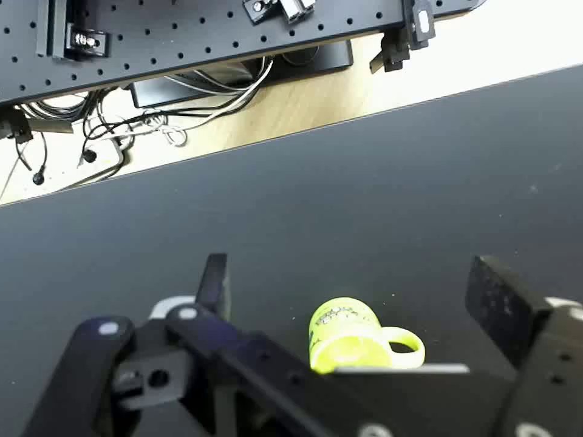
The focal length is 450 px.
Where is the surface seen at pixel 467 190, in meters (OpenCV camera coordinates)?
(0.196, -0.032, 0.511)

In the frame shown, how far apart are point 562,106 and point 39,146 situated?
1.300 meters

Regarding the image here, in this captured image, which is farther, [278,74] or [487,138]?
[278,74]

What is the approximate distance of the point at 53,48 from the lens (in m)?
0.462

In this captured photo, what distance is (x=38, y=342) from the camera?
0.547 metres

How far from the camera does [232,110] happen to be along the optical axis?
1229 mm

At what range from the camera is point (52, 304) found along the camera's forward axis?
53.7cm

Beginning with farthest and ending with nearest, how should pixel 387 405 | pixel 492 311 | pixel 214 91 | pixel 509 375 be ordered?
pixel 214 91
pixel 509 375
pixel 492 311
pixel 387 405

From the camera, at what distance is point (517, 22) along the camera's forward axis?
119.3 centimetres

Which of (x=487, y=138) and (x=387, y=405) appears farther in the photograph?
(x=487, y=138)

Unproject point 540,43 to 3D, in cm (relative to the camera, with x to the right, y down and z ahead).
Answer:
(64.6, -45.8, 120.2)

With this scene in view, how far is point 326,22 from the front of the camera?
47.2 centimetres

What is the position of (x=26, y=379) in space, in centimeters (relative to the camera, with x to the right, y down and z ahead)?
(-34.3, 20.8, 55.8)

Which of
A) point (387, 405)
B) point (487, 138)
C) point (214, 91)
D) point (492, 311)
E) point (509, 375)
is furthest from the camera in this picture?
point (214, 91)

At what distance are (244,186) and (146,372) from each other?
1.341 ft

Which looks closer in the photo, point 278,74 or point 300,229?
point 300,229

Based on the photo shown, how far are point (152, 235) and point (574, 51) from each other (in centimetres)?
121.9

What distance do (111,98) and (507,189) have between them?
108.3 centimetres

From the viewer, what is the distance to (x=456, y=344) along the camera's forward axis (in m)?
0.545

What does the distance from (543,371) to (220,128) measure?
1.225 m

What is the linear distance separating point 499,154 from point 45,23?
0.503 metres

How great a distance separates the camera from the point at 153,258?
1.723 feet

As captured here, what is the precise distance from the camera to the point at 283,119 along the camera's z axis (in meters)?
1.250
